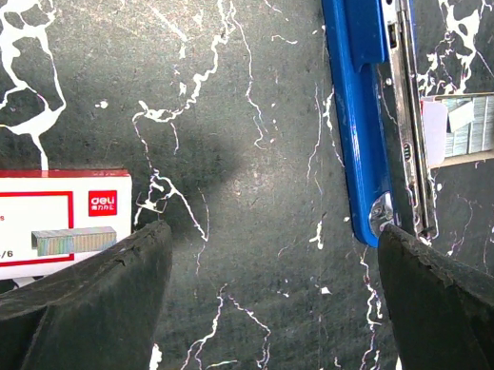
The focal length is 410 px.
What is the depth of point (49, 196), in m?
0.143
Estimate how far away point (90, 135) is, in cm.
15.9
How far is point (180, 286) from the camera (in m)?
0.192
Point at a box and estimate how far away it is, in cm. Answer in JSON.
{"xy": [0, 224], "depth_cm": 13.8}
